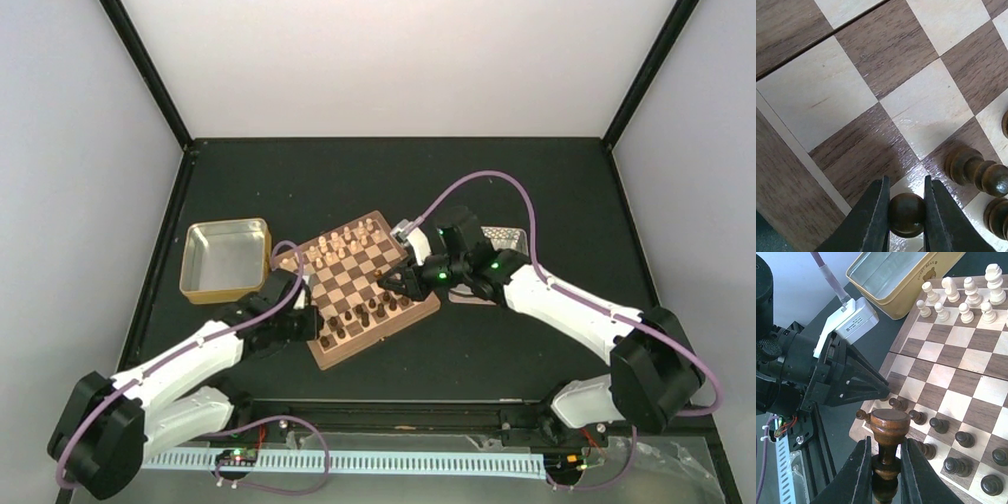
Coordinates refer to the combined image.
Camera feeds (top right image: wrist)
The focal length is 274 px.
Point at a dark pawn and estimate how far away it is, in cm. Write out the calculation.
Location: (907, 216)
Edge pixels: (907, 193), (907, 237)
Size in the image = 237 - 193 = 44 px
Actual size: about 1.4 cm
Distance from the camera = focal length * actual size / size in the image = 274 * 1.4 / 44 = 8.7 cm
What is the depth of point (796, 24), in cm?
9.0
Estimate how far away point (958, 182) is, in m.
0.11
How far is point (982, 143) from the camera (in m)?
0.12
